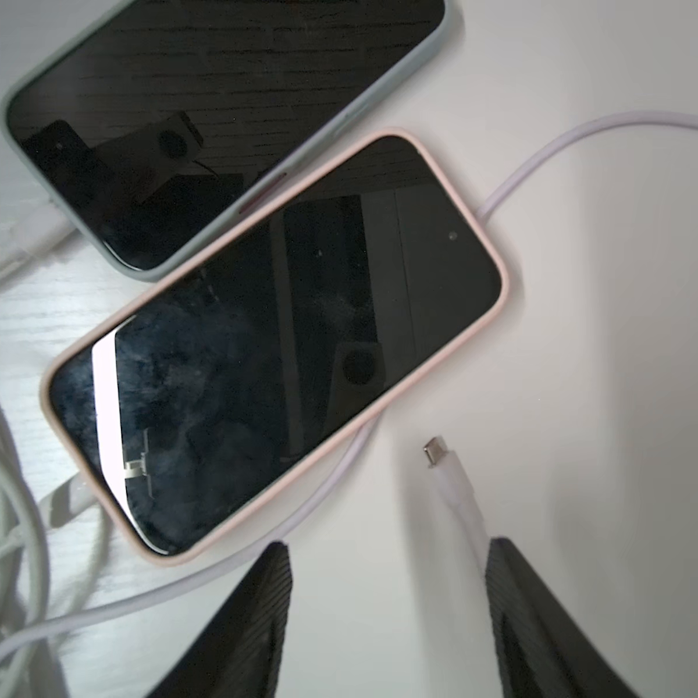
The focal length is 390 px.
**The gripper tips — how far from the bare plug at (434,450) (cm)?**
approx. 6.1 centimeters

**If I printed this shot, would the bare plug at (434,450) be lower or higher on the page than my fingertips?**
higher

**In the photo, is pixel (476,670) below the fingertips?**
yes

